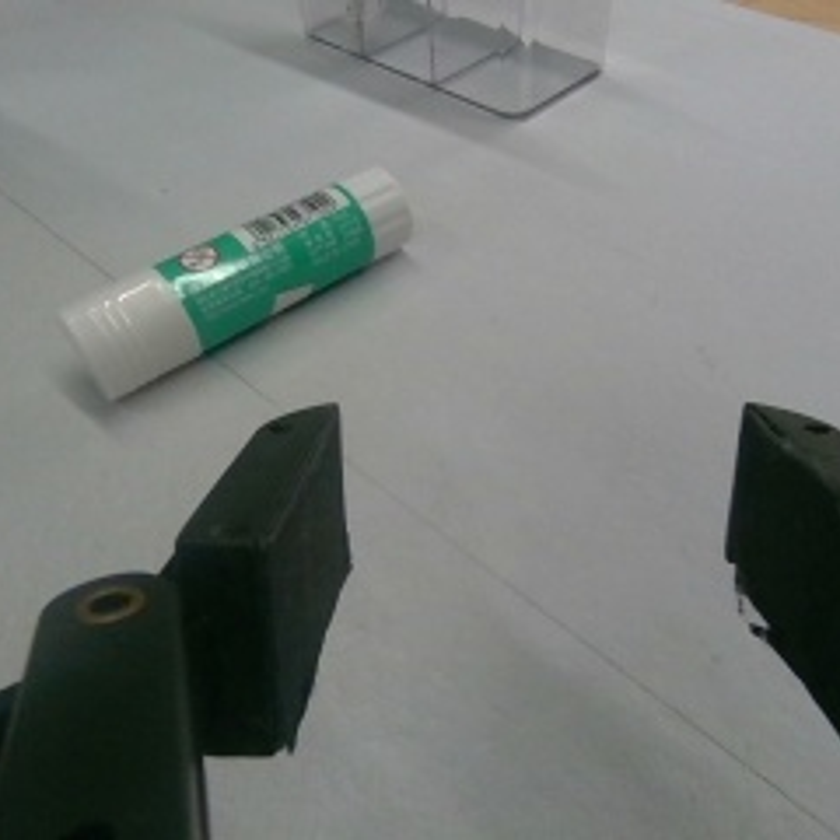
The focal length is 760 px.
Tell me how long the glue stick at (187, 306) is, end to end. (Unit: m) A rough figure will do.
approximately 0.09 meters
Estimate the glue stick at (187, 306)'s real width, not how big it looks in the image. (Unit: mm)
approximately 24 millimeters
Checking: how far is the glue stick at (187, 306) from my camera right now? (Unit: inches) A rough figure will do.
approximately 7 inches
